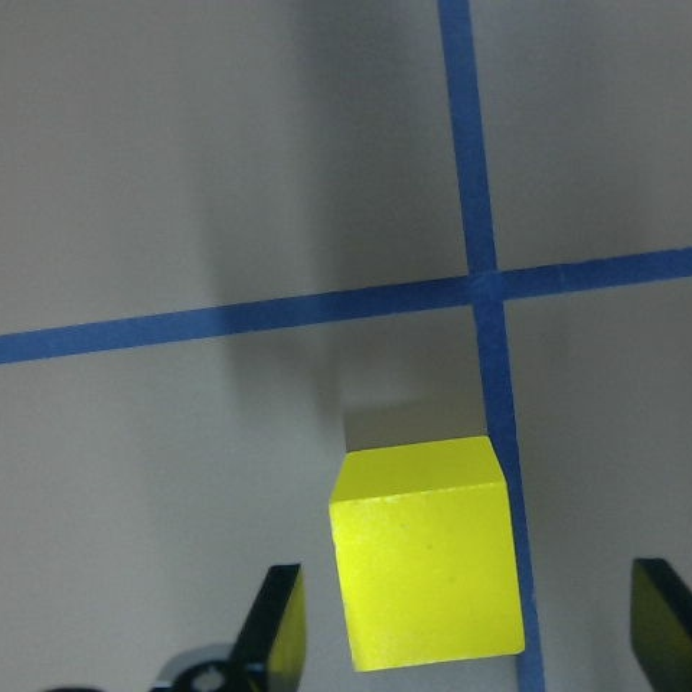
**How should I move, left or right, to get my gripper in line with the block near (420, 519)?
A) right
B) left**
B

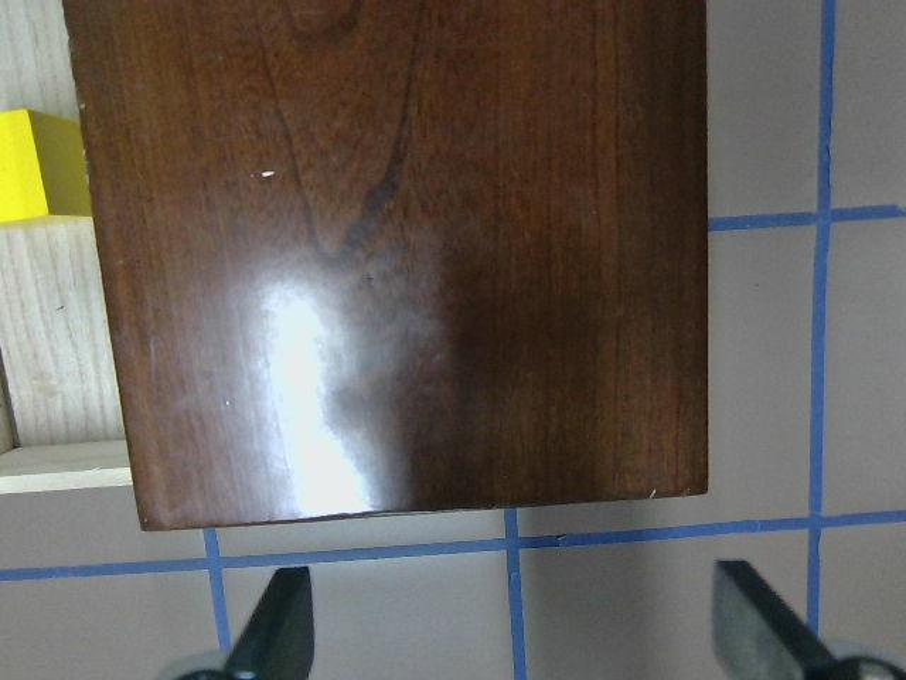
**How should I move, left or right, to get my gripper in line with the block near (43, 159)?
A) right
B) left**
B

